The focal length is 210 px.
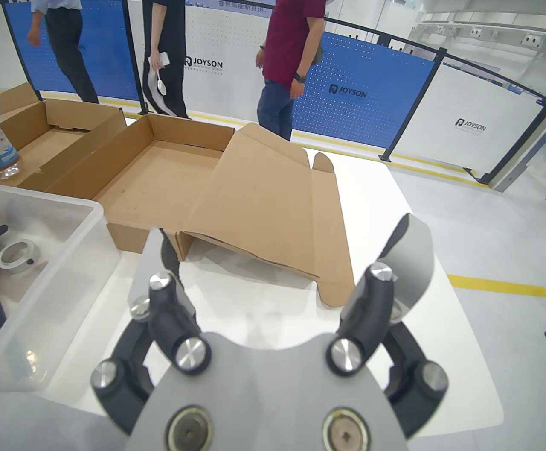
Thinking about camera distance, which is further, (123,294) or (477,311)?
(477,311)

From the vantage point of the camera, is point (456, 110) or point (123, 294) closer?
point (123, 294)

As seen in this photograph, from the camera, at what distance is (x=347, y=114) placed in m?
2.22

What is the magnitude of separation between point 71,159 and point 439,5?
3.84m

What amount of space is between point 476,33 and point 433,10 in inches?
22.70

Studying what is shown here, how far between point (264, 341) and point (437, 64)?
2.69 metres

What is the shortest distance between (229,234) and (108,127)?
0.40 meters

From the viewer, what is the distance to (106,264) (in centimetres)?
25.5

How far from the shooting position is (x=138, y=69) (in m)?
2.04

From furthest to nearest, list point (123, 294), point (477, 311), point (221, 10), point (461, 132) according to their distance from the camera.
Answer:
point (461, 132) → point (221, 10) → point (477, 311) → point (123, 294)

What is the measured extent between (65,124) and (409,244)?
2.389 ft

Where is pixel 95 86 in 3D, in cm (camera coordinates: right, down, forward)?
(-204.2, -151.2, 218.0)

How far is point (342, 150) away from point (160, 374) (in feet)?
8.36

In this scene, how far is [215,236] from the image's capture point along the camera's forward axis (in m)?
0.27

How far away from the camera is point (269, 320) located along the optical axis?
265 millimetres

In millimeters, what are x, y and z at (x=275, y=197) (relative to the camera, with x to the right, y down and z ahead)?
(7, -36, 376)

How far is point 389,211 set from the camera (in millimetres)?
460

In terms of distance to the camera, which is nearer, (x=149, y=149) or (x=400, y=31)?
(x=149, y=149)

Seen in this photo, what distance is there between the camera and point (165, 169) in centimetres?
43.3

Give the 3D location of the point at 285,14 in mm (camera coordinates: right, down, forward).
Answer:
(65, -1039, 989)

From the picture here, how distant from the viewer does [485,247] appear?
1.64 m

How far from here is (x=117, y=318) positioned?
236 mm

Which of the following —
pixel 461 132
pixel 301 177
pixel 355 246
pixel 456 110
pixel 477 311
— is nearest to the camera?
pixel 355 246
